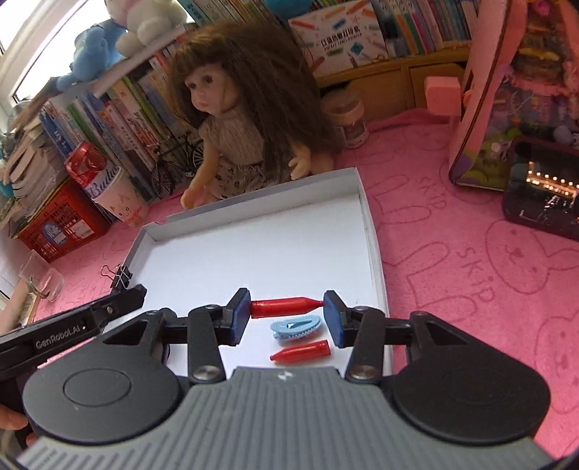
- viewer distance to the spot at x=460, y=326: 6.2 in
- 3D distance between the spot at x=284, y=21 and the spot at x=241, y=133: 6.9 in
- straight-line distance the spot at x=300, y=30 to the spot at x=460, y=326: 14.8 in
- the spot at x=458, y=117 depth (from camera): 8.9 in
